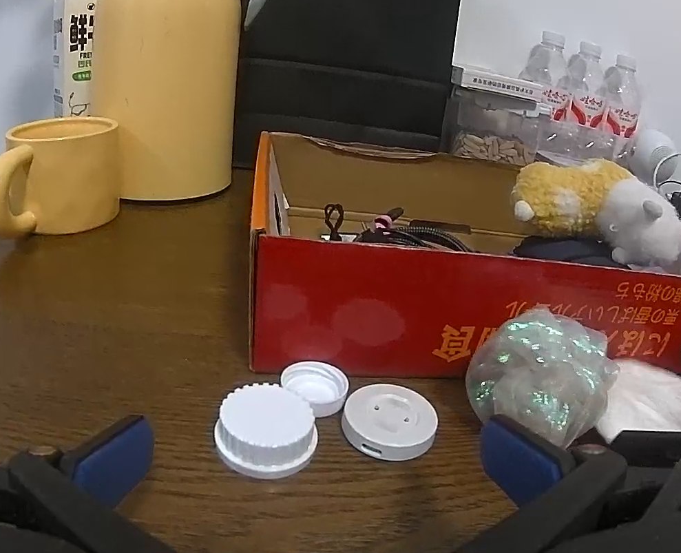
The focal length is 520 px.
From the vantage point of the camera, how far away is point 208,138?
436 mm

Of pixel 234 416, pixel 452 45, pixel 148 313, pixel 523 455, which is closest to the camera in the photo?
pixel 523 455

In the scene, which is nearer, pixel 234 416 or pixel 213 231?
pixel 234 416

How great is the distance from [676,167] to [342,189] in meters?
0.559

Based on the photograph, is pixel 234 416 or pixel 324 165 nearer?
pixel 234 416

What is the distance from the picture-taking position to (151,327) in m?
0.261

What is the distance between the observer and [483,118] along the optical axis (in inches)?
21.69

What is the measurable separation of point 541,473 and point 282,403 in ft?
0.383

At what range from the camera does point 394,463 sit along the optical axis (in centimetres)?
19.6

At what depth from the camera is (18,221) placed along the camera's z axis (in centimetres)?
31.8

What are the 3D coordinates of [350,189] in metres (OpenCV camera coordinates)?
(0.008, -0.074, 0.433)

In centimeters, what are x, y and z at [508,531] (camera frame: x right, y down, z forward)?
(2.6, 3.8, 6.8)

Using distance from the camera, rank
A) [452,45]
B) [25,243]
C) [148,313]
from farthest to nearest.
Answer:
[452,45]
[25,243]
[148,313]

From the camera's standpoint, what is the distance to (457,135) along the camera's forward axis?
571 mm

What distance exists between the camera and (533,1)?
1.974 ft

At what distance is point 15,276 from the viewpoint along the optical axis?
0.288 metres

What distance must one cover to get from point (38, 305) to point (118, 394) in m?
0.100

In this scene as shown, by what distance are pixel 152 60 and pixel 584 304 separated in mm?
365

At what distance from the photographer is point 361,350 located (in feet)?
0.772

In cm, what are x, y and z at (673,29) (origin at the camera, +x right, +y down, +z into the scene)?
(52.5, -38.8, 61.3)

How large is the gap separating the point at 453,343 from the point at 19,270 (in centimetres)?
27.6

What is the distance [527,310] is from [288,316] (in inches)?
4.44

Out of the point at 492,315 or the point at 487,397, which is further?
the point at 492,315
